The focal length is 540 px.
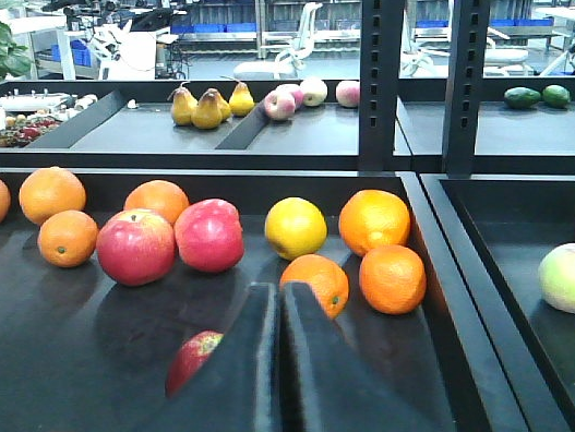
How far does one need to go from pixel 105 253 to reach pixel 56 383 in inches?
6.55

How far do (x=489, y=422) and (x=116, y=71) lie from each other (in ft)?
10.551

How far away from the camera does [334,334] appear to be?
95mm

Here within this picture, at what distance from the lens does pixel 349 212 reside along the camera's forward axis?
711 millimetres

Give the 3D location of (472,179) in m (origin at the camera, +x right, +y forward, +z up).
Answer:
(0.274, 0.806, 0.054)

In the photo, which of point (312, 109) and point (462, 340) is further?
point (312, 109)

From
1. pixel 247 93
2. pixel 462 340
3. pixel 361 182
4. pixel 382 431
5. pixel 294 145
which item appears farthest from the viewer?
pixel 247 93

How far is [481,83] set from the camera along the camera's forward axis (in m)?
0.773

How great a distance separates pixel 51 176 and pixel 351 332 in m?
0.513

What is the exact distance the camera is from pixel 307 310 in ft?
0.340

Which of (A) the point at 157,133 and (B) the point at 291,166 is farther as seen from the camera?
(A) the point at 157,133

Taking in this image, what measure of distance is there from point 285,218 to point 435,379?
0.884 feet

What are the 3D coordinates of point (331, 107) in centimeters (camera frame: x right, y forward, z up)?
(12.2, 150.2, 30.4)

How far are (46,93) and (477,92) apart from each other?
122.4cm

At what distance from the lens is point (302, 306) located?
0.105 meters

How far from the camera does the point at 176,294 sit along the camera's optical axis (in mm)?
659

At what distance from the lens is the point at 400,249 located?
60.1 centimetres

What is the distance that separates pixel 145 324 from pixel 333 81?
1.094 m

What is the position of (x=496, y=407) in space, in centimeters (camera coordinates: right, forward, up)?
(14.8, 39.5, -13.5)

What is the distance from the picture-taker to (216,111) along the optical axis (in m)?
1.310

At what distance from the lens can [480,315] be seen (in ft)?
1.638

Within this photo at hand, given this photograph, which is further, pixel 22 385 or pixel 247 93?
pixel 247 93

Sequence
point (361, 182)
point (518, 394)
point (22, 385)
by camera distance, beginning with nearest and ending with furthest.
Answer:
point (518, 394)
point (22, 385)
point (361, 182)
